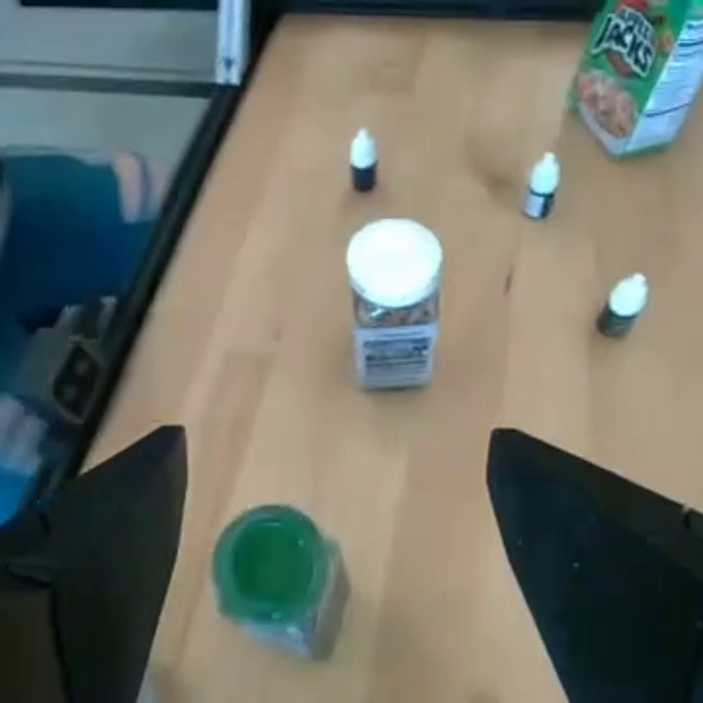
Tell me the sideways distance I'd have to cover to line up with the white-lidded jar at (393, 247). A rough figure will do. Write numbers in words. Right: forty-one millimetres
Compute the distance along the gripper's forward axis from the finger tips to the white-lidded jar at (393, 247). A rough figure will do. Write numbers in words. Two hundred six millimetres
